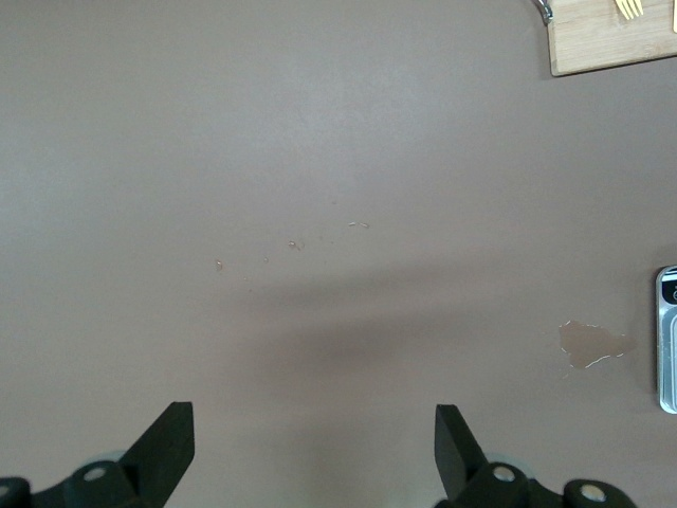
Along the viewing direction, how far away is the point at (x=339, y=108), in cm? Roughly is fine. Leave out the unit. 51
The point at (x=574, y=399) or the point at (x=172, y=410): which one is nearer the camera? point at (x=172, y=410)
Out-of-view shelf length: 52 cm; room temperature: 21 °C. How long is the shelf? The shelf is 52 cm long.
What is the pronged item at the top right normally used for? Eating food
At what distance from the camera does the point @ (x=591, y=345) appear, in cm? Roughly is fine. Leave out the unit. 55
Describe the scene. A plain greyish surface has a small puddle on the right and a few scattered droplets near the middle. Part of a wooden board with a fork on it shows at the top right, and a phone-like object is cut off at the right edge. Two black gripper fingers reach in from the bottom.
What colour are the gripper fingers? Black
